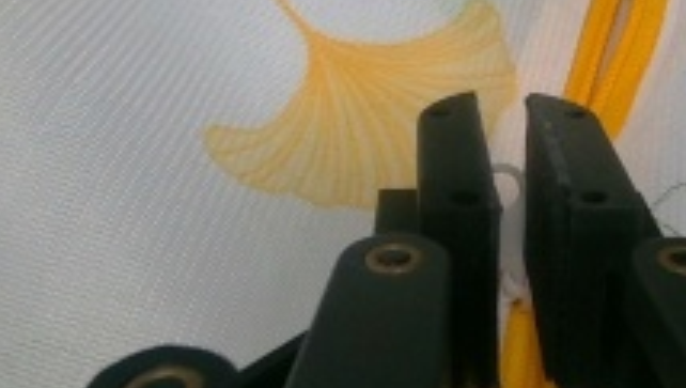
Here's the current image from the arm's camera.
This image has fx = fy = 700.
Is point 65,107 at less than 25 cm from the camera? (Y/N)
Y.
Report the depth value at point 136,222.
~11.0 cm.
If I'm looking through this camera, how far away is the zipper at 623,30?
~11.7 cm.
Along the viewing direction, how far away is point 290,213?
~10.9 cm.
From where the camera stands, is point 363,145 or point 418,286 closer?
Point 418,286.
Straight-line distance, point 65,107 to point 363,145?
~4.7 cm.
